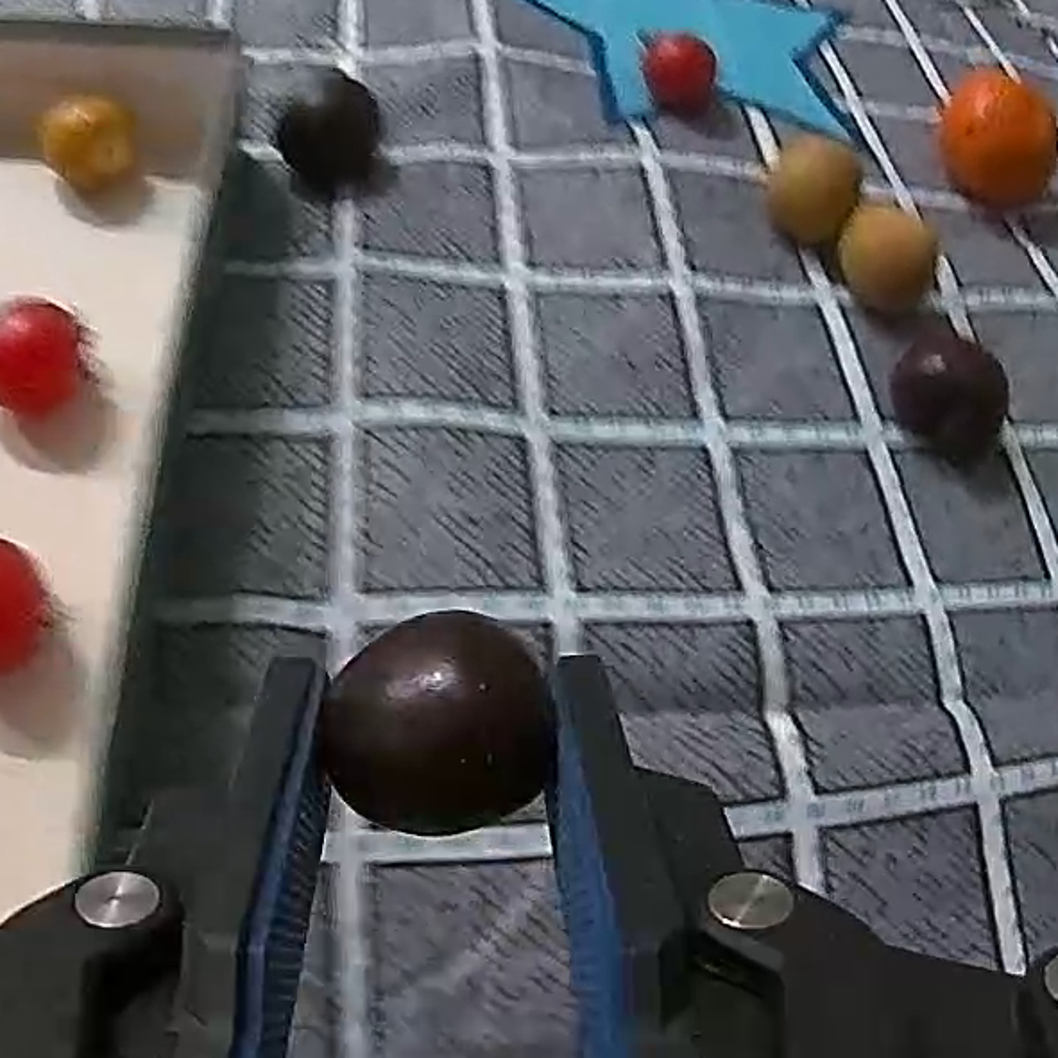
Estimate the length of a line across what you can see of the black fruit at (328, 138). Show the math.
Actual span ≈ 2.6 cm
Edges: (290, 170), (375, 102)
Span in pixels = √((375 - 290)² + (170 - 102)²) = 109 px
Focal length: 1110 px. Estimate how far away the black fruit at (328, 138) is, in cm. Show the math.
Depth = focal length × actual span / span in pixels = 1110 × 2.6 / 109 = 26.5 cm
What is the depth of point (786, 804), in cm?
17.9
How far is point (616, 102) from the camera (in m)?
0.295
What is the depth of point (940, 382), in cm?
22.5
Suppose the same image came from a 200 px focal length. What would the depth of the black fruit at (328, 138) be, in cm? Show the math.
Depth = focal length × actual span / span in pixels = 200 × 2.6 / 109 = 4.8 cm
